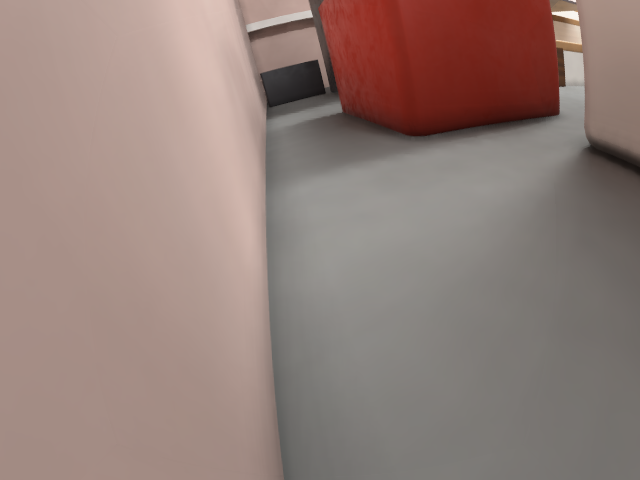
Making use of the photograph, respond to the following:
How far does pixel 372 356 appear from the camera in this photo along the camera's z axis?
140 millimetres

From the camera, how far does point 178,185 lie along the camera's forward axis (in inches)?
3.61

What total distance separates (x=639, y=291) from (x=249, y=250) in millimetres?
253

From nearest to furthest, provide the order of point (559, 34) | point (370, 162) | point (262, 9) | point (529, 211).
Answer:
point (529, 211), point (370, 162), point (559, 34), point (262, 9)

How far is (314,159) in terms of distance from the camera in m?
0.462

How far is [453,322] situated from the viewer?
5.67 inches

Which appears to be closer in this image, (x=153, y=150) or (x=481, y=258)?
(x=153, y=150)

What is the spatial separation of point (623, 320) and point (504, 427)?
0.322 ft

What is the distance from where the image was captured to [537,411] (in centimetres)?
8.8

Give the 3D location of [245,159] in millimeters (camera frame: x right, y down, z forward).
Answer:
(-70, -76, 271)

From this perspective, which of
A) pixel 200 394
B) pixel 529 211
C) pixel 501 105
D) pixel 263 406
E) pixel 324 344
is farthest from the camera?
pixel 501 105

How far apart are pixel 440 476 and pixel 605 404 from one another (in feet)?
0.267

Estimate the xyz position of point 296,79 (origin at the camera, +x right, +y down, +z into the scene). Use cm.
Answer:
(-15.6, -106.8, 180.7)

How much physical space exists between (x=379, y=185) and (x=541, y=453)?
28.3cm

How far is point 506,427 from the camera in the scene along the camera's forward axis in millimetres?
88

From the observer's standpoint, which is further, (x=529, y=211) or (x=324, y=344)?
(x=529, y=211)

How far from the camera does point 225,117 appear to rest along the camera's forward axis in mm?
214

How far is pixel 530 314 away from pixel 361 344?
3.71 inches

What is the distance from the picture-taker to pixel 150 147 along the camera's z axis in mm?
75

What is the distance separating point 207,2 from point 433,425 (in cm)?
39.1

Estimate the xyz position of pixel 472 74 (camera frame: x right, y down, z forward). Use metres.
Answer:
(0.255, -0.277, 0.406)

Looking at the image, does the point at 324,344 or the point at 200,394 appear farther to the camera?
the point at 324,344

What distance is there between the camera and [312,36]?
2616 millimetres
